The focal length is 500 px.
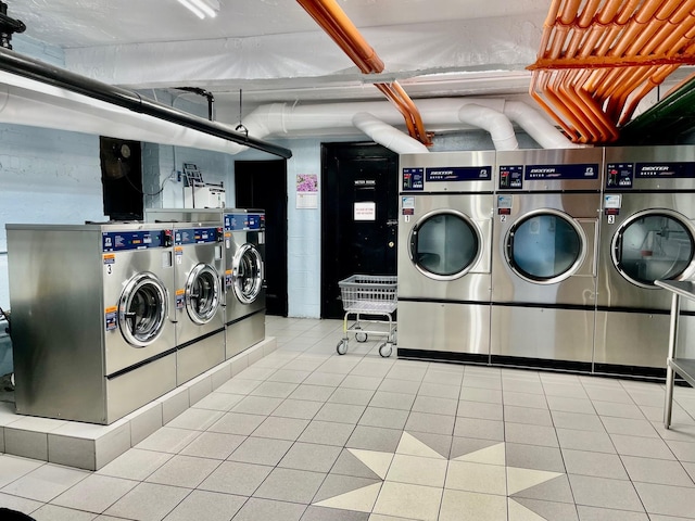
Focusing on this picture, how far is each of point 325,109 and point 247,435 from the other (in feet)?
13.0

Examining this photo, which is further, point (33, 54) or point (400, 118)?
point (400, 118)

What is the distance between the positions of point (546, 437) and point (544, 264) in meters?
2.04

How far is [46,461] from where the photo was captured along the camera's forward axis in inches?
124

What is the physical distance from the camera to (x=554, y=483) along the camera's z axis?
2.91m

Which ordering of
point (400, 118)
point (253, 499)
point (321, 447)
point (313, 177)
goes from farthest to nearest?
point (313, 177)
point (400, 118)
point (321, 447)
point (253, 499)

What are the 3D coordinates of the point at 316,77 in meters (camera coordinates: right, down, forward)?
(-0.24, -1.44, 3.92)

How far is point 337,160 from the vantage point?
726 cm

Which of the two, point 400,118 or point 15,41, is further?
point 400,118

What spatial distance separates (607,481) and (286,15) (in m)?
3.75

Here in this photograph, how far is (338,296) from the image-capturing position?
736 cm

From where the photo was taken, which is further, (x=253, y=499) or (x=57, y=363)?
(x=57, y=363)

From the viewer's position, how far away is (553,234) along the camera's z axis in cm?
500

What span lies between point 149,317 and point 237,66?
2.13 metres

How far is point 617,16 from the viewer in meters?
2.48

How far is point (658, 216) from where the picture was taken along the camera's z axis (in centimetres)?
474

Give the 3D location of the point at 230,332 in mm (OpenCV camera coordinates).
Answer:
(-1142, 707, 4855)

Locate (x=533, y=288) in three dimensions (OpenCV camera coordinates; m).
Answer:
(1.86, 0.28, 4.96)

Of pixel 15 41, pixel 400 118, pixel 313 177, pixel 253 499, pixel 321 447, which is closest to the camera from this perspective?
pixel 253 499

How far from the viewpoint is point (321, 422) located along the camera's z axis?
12.3 ft

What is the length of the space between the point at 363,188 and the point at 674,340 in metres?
4.48

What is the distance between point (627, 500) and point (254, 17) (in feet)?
13.0

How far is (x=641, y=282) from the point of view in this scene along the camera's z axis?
4.75 m
